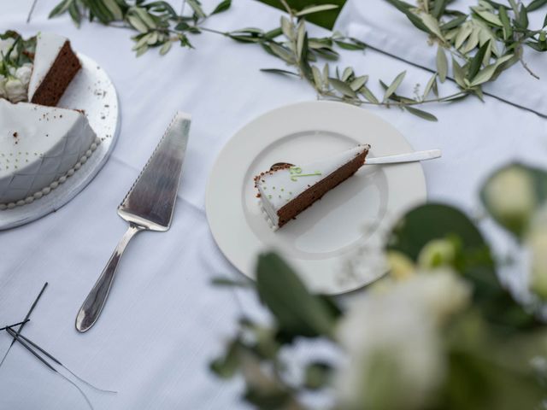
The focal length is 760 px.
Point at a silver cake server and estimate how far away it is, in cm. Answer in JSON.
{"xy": [143, 208], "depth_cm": 92.5}
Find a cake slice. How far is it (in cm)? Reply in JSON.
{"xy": [304, 184], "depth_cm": 88.7}
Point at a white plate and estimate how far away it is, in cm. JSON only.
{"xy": [326, 216], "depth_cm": 89.2}
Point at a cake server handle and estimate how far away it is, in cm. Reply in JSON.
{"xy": [103, 284], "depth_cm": 88.8}
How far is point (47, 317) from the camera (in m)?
0.892
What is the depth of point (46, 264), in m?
0.923
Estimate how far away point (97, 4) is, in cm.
105.2
